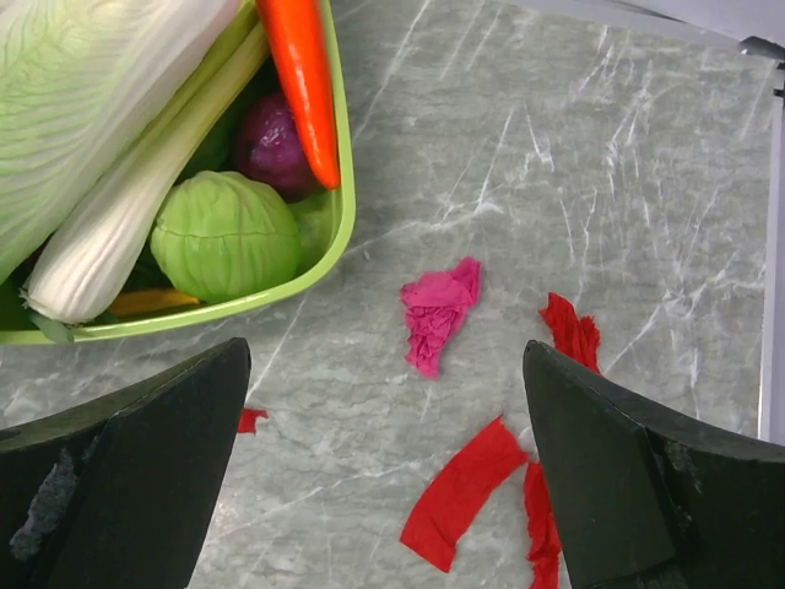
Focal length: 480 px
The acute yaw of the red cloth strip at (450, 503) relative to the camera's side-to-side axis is 51°.
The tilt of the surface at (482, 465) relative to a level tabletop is 7°.
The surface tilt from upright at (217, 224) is 82°.
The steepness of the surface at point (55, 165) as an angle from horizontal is 60°.
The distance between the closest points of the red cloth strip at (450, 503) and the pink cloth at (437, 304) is 5.4 centimeters.
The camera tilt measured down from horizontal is 81°.
